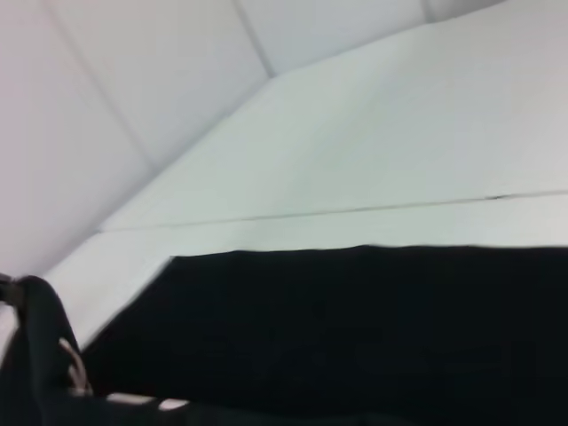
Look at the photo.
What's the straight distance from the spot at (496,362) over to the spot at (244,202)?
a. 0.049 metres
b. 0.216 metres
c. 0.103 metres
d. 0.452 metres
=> d. 0.452 metres
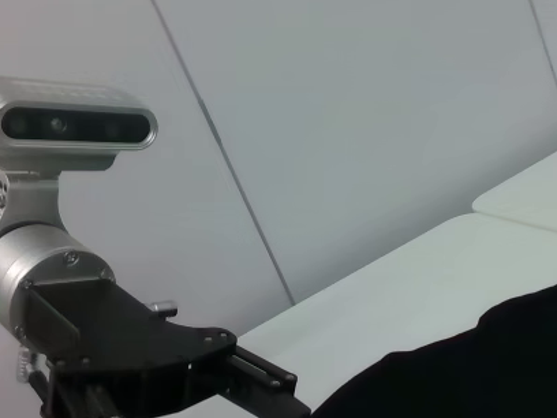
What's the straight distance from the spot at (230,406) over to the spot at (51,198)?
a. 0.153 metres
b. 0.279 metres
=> b. 0.279 metres
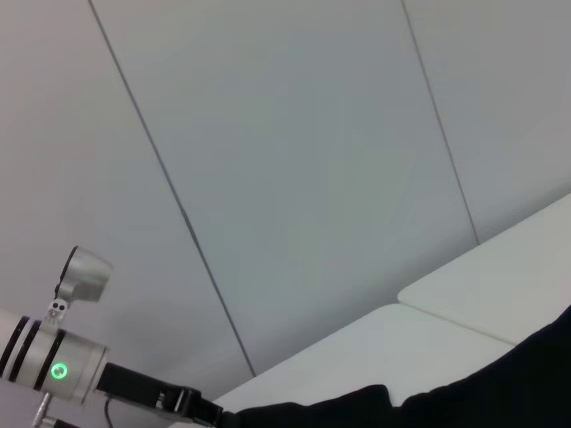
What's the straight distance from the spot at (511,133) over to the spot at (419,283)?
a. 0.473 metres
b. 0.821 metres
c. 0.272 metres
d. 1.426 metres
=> c. 0.272 metres
